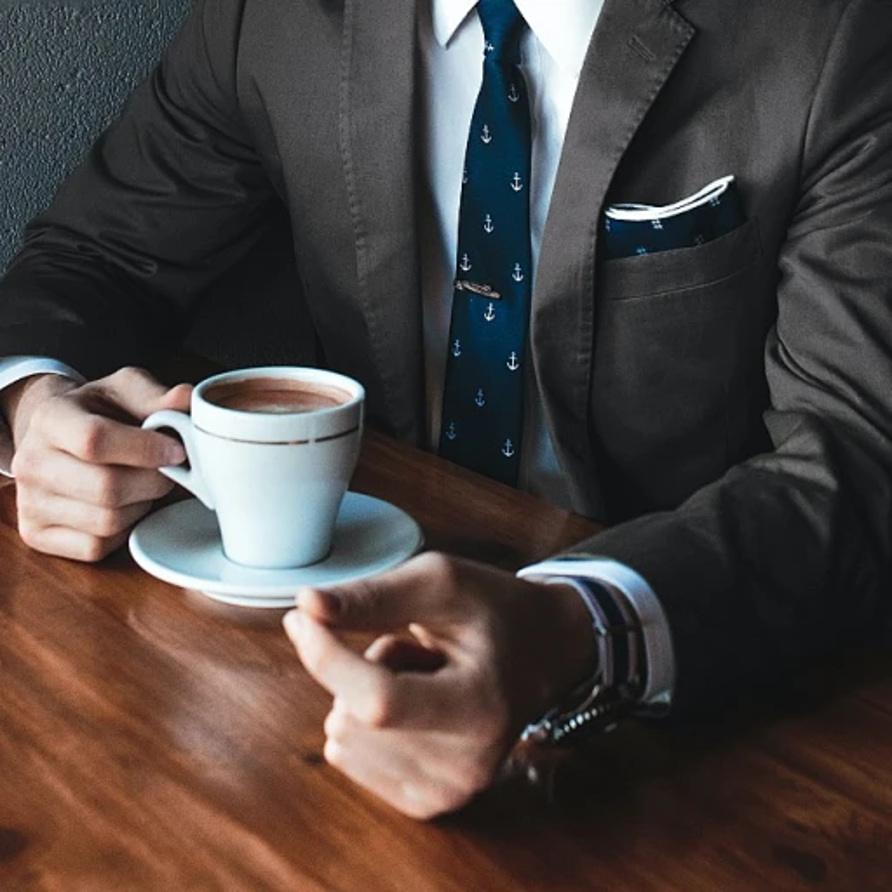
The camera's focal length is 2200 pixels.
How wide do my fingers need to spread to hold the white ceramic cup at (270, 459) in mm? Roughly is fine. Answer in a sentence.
The physical width of the white ceramic cup at (270, 459) comes out to 95 millimeters.
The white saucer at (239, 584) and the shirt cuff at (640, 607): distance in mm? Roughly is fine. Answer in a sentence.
The straight-line distance between the white saucer at (239, 584) and the shirt cuff at (640, 607) is 193 millimeters.
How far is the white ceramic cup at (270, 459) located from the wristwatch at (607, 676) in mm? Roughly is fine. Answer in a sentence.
Measured point to point, the white ceramic cup at (270, 459) and the wristwatch at (607, 676) are 200 millimeters apart.
